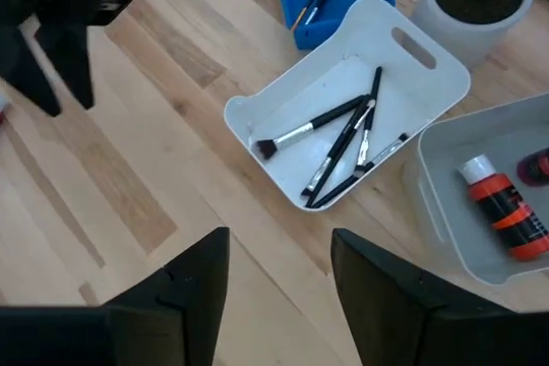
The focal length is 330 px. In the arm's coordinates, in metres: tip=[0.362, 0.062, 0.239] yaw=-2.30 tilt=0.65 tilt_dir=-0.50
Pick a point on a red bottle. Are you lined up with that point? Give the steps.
Red bottle: pixel (502, 216)
Where the gripper would land if it went straight down: (300, 266)
Error right in the picture ≈ 0.188 m
Error up in the picture ≈ 0.045 m
Picture right, in the arm's axes = (cos(yaw), sin(yaw)) = (cos(-2.30), sin(-2.30)) = (-0.666, -0.746)
Picture up, in the arm's axes = (-sin(yaw), cos(yaw)) = (0.746, -0.666)
Move = error right × picture right + error up × picture up = 0.188 × (-0.666, -0.746) + 0.045 × (0.746, -0.666) = (-0.092, -0.170) m
Goal = tip + move = (0.362, 0.062) + (-0.092, -0.170) = (0.270, -0.108) m
Length of the move = √((-0.092)² + (-0.170)²) = 0.193 m
Lined up (within 0.02 m)? 0.193 ≥ 0.02, so no
